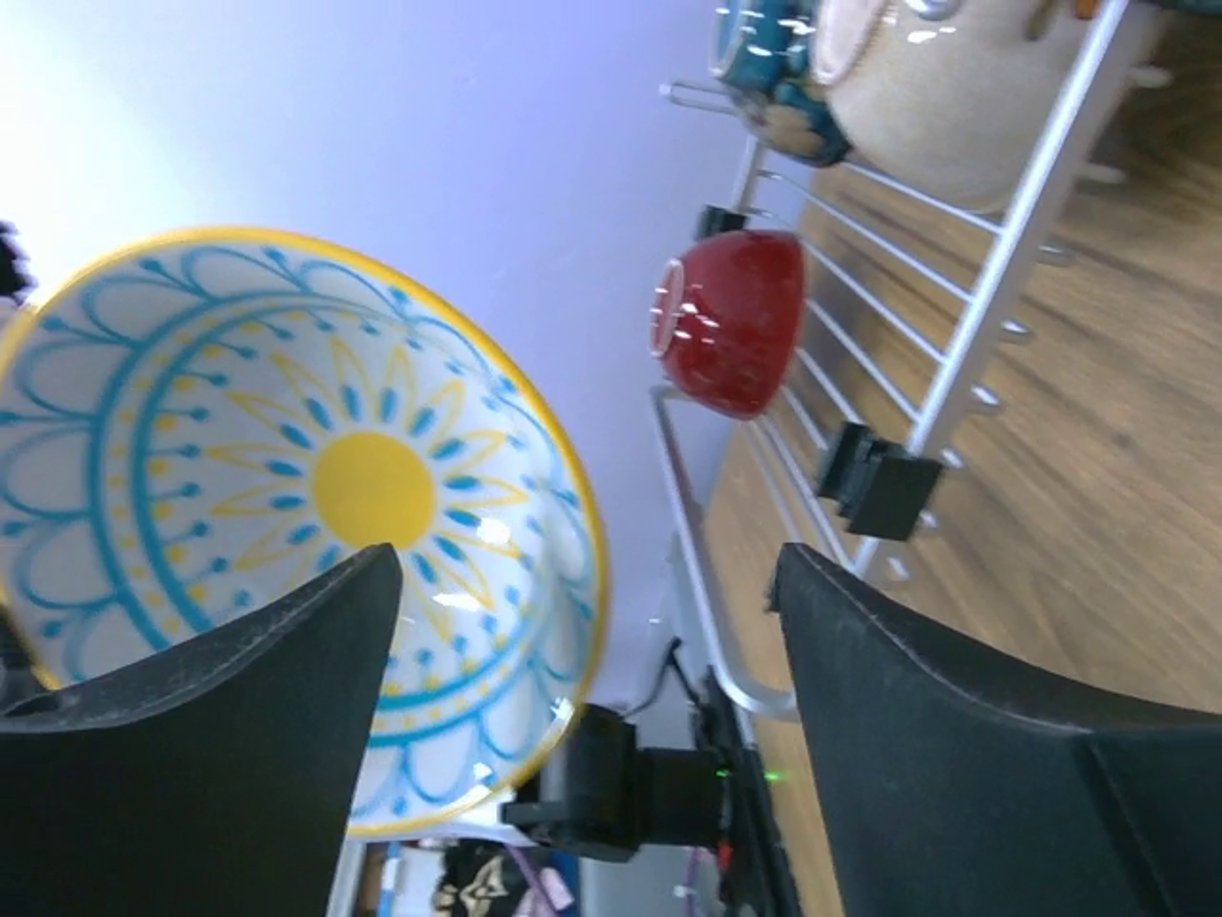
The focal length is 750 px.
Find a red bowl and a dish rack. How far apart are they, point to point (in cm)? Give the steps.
Red bowl: pixel (732, 297), depth ≈ 40.9 cm
Dish rack: pixel (1041, 199), depth ≈ 19.6 cm
Difference in the image plane ≈ 5.3 cm
Depth difference = 40.9 - 19.6 = 21.3 cm
Straight-line distance = √(difference in the image plane² + depth difference²) = √(5.3² + 21.3²) = 21.9 cm
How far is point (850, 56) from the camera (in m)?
0.225
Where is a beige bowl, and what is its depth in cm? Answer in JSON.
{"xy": [944, 90], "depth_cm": 20.9}
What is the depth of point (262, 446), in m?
0.176
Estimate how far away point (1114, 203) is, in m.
0.255
